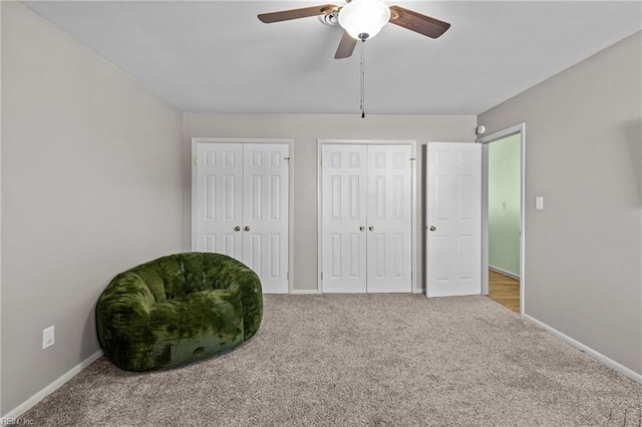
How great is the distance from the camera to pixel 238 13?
1.90m

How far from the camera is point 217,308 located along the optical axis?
229 cm

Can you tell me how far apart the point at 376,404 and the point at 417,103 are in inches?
123

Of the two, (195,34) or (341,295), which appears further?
(341,295)

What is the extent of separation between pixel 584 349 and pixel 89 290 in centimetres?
392

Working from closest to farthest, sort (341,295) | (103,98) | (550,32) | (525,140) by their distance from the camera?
(550,32) → (103,98) → (525,140) → (341,295)

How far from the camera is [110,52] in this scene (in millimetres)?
2385

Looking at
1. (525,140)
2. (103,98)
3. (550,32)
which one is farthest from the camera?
(525,140)

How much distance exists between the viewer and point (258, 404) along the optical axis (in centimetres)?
182

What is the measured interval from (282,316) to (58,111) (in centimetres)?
255

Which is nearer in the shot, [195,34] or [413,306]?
[195,34]

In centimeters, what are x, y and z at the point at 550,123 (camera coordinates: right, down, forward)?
(213, -83, 284)

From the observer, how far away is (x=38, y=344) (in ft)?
6.20

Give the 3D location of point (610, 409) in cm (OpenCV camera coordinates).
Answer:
(169, 114, 178)

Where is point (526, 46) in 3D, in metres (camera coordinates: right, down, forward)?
(1.53, -1.25, 2.28)

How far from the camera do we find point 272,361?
232 cm

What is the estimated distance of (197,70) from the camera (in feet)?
8.90

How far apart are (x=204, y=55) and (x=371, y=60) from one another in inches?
53.4

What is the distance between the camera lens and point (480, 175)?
4.00 meters

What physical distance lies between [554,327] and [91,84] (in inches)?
175

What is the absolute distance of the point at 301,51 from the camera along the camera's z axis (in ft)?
7.79

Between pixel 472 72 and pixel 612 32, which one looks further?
pixel 472 72

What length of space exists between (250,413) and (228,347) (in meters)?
0.69
